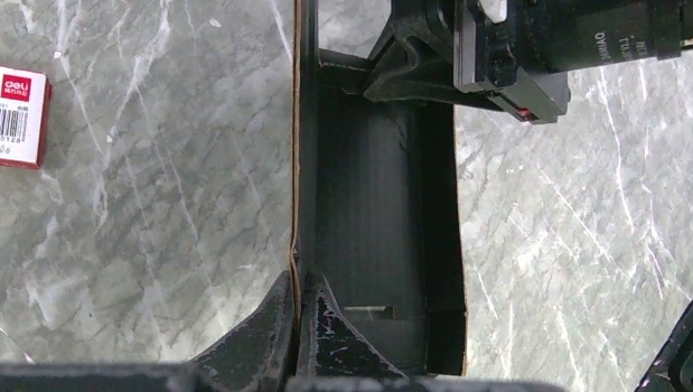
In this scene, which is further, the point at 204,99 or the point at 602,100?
the point at 602,100

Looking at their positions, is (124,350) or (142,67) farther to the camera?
(142,67)

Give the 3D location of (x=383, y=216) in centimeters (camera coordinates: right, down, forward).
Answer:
(1.9, 1.1, 26.0)

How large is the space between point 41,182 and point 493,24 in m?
0.189

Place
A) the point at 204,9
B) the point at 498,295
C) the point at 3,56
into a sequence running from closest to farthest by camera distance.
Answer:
the point at 3,56 → the point at 204,9 → the point at 498,295

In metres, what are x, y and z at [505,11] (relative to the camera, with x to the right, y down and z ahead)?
(0.045, -0.053, 0.143)

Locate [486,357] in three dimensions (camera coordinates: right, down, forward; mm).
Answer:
(83, 96, 285)

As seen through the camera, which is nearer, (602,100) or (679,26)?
(679,26)

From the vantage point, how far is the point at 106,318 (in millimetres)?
205

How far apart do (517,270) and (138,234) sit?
22.3 cm

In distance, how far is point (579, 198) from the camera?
0.336m

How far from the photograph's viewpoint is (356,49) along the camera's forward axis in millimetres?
279

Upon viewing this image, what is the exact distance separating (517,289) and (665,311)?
0.463 ft

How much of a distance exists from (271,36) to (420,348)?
0.184 metres

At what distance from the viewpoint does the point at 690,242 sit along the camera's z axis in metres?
0.379

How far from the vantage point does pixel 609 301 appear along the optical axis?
334 mm

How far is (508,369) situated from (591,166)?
0.506 ft

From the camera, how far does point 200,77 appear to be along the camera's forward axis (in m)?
0.239

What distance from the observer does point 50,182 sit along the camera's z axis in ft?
0.670

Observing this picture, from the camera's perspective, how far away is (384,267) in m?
0.256

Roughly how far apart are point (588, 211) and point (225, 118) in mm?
250

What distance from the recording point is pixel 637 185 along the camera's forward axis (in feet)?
1.191

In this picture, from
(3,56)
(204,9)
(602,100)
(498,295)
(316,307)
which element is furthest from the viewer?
(602,100)
